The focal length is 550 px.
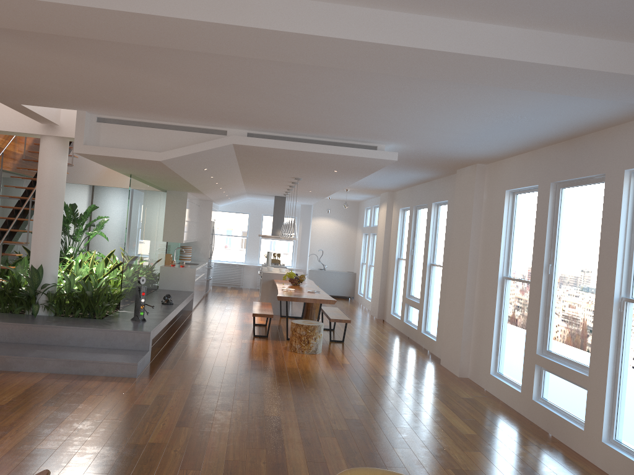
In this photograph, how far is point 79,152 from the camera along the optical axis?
224 inches

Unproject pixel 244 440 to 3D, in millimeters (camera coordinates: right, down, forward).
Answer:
(-559, 1562, 4216)

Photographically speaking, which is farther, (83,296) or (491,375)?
(83,296)

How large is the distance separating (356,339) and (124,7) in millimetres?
7041

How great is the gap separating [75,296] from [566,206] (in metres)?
6.09

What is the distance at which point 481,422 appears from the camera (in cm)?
518

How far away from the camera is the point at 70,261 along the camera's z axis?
9.58 m

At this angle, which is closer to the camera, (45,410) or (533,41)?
(533,41)

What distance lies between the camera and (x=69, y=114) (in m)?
6.74

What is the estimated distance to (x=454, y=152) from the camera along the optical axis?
626cm

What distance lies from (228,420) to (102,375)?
1762 millimetres

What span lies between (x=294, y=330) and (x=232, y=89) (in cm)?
410

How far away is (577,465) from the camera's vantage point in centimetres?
429

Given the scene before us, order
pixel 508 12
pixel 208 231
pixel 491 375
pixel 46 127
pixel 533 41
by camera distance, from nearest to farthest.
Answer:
1. pixel 508 12
2. pixel 533 41
3. pixel 491 375
4. pixel 46 127
5. pixel 208 231

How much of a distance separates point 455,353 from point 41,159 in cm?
573

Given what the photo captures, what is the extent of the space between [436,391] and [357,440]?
1982mm

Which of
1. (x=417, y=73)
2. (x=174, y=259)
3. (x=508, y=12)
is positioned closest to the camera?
(x=508, y=12)

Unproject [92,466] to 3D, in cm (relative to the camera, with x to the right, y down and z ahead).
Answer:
(-145, 148, 355)

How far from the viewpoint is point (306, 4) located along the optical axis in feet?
9.12

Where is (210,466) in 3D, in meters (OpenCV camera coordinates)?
(-0.72, 1.55, 3.70)

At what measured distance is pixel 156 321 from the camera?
699 cm

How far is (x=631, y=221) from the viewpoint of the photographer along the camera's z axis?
4272 mm

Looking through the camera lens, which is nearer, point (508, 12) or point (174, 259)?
point (508, 12)
